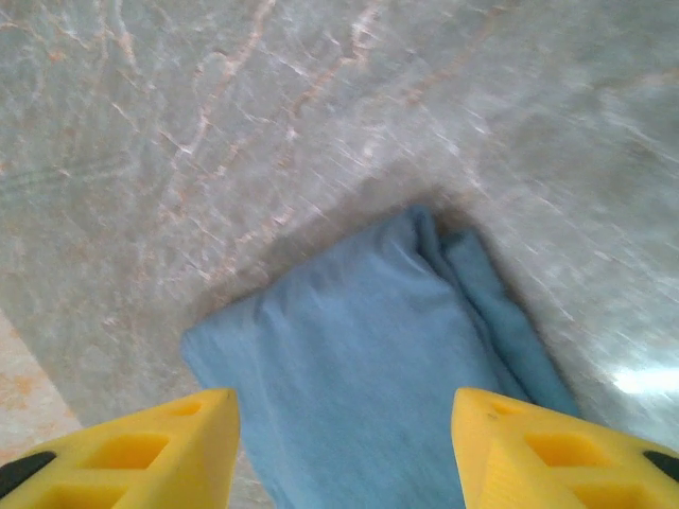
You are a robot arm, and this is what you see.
fingertips to the blue cloth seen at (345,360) along approach axis:
73 millimeters.
